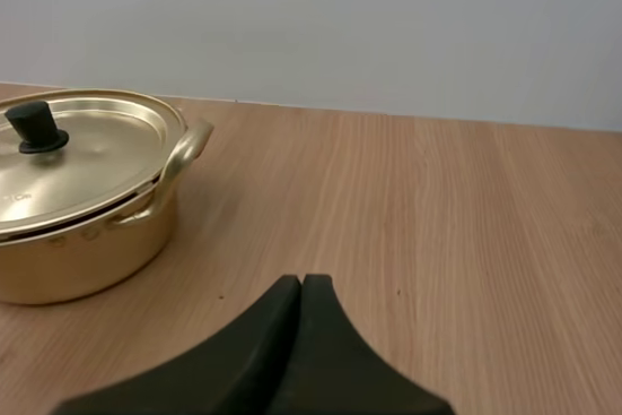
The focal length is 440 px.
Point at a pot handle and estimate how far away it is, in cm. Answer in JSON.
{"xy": [189, 147], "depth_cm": 24.6}
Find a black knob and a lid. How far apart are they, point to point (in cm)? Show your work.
Black knob: pixel (31, 119), depth ≈ 25.1 cm
Lid: pixel (71, 152), depth ≈ 26.2 cm
Gap in the image plane ≈ 2.5 cm
Depth gap = 26.2 − 25.1 = 1.1 cm
Straight-line distance = √(gap in the image plane² + depth gap²) = √(2.5² + 1.1²) = 2.7 cm
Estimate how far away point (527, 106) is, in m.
0.467
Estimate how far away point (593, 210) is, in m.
0.355
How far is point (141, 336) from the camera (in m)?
0.246
